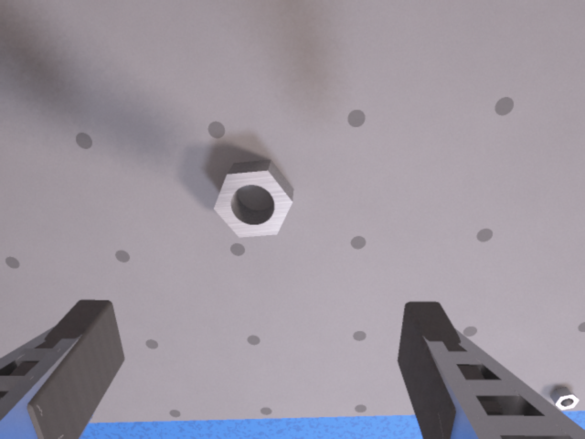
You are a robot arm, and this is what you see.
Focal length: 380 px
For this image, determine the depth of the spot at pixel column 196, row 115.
13.9 cm or so.
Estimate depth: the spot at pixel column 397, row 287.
I'd estimate 16.9 cm.
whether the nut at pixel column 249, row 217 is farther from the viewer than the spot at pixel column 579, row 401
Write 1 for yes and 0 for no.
0
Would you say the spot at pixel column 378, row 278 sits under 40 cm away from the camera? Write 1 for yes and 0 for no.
1
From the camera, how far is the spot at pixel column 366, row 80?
I'd estimate 13.1 cm.
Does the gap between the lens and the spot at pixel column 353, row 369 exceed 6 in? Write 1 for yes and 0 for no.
1
